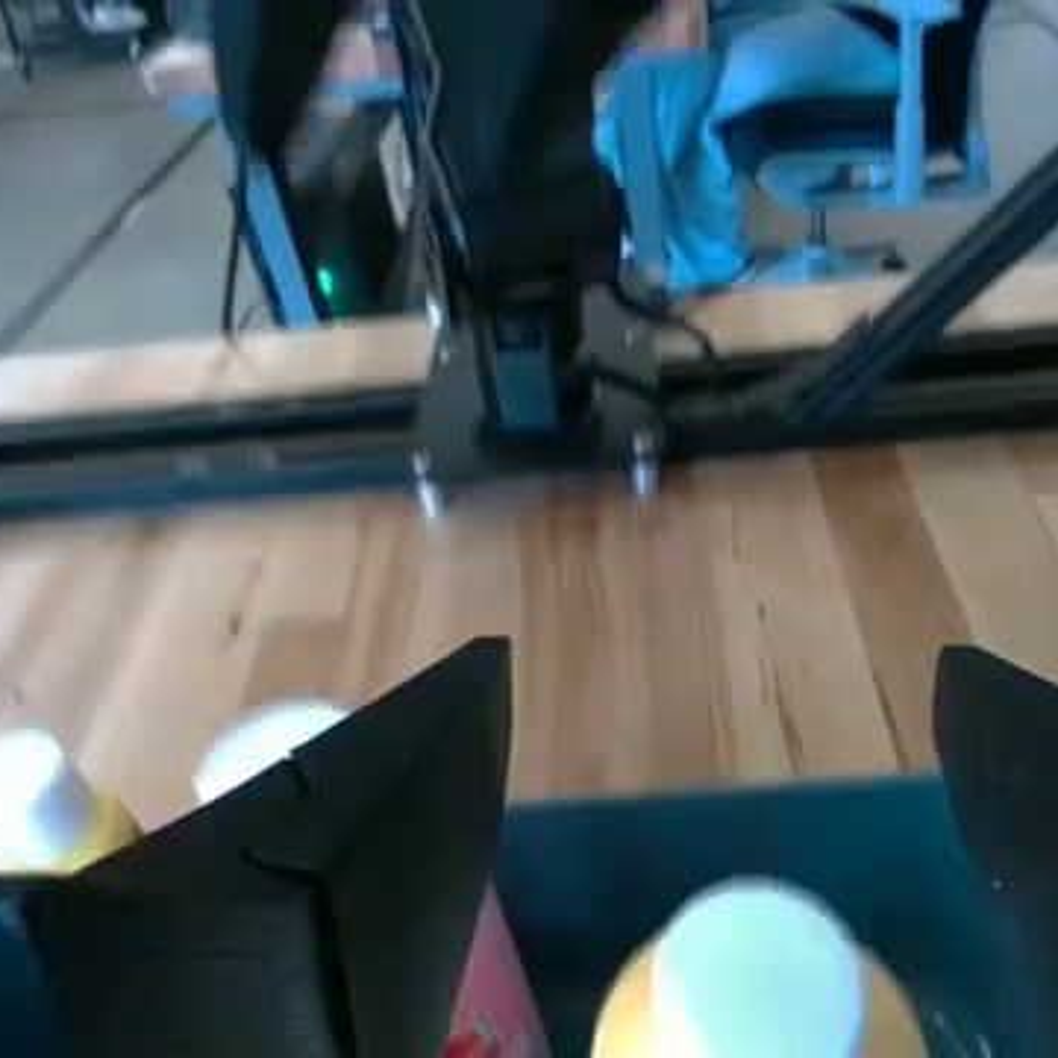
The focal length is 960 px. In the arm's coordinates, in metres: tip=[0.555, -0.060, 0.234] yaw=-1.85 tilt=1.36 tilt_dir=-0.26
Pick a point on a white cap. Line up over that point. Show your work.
White cap: at (759, 956)
Where the gripper would land: (740, 897)
Error right in the picture ≈ 0.002 m
Error up in the picture ≈ -0.009 m
Picture right, in the arm's axes = (cos(yaw), sin(yaw)) = (cos(-1.85), sin(-1.85)) = (-0.276, -0.961)
Picture up, in the arm's axes = (-sin(yaw), cos(yaw)) = (0.961, -0.276)
Move = error right × picture right + error up × picture up = 0.002 × (-0.276, -0.961) + (-0.009) × (0.961, -0.276) = (-0.009, 0.001) m
Goal = tip + move = (0.555, -0.060) + (-0.009, 0.001) = (0.546, -0.059) m
Distance to move = √((-0.009)² + 0.001²) = 0.009 m
Lined up to begin with (within 0.02 m)? 0.009 < 0.02, so yes
